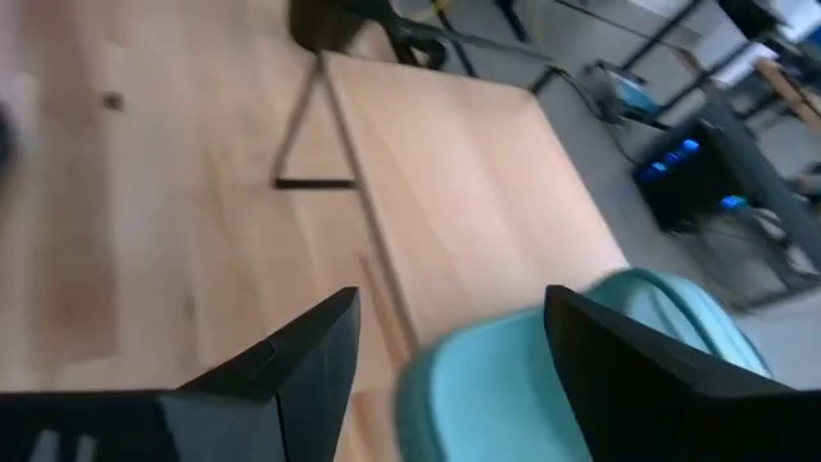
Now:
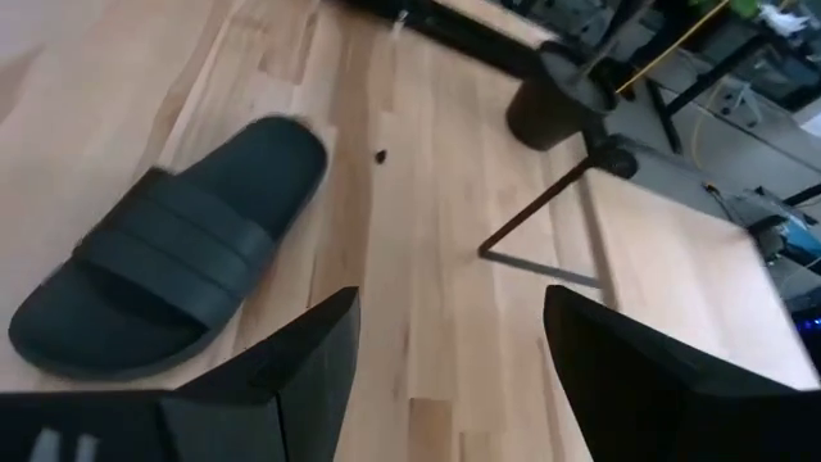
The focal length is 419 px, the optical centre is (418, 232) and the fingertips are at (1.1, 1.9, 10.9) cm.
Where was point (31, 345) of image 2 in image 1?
out of view
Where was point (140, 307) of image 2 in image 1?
out of view
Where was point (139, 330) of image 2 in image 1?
out of view
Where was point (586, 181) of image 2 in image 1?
[326, 68]
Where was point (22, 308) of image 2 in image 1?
out of view
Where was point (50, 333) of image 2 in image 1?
out of view
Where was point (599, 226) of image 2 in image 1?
[343, 117]
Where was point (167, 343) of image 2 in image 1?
out of view
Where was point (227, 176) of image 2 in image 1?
out of view
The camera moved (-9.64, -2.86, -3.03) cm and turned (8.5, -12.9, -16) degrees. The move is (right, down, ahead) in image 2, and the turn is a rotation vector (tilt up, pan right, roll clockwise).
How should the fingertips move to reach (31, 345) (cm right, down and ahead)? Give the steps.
Match in image 1: out of view, so can't triangulate
Depth ~ 21.7 cm
Right of the camera ~ -20.3 cm
Down from the camera ~ 5.9 cm
From the fingertips = (right, down, depth) - fingertips = (-20.3, 5.9, 21.7) - (1.1, 1.9, 10.9) = (-21.4, 4.0, 10.8) cm
Between the fingers? no
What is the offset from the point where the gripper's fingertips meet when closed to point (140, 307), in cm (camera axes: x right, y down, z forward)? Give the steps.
Match in image 1: out of view, so can't triangulate
Depth ~ 24.7 cm
Right of the camera ~ -16.6 cm
Down from the camera ~ 4.5 cm
From the fingertips = (right, down, depth) - fingertips = (-16.6, 4.5, 24.7) - (1.1, 1.9, 10.9) = (-17.7, 2.6, 13.8) cm
Between the fingers? no
